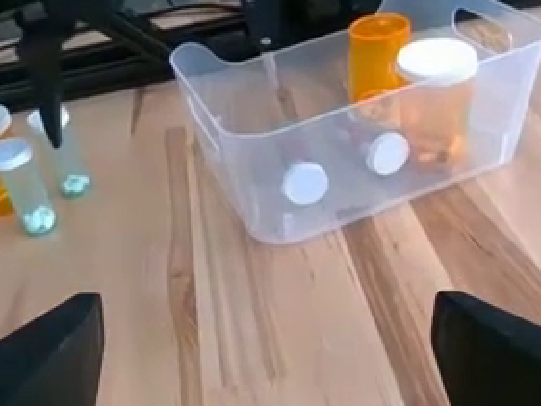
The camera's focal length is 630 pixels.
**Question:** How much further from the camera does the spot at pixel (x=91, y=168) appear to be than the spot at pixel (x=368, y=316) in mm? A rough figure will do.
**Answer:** 140

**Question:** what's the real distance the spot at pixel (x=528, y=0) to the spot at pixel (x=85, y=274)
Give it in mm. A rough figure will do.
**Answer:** 445

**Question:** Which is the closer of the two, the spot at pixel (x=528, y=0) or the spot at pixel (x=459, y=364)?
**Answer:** spot at pixel (x=459, y=364)

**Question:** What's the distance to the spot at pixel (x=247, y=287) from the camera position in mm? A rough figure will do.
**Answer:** 339

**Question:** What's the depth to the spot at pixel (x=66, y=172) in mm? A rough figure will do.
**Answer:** 422

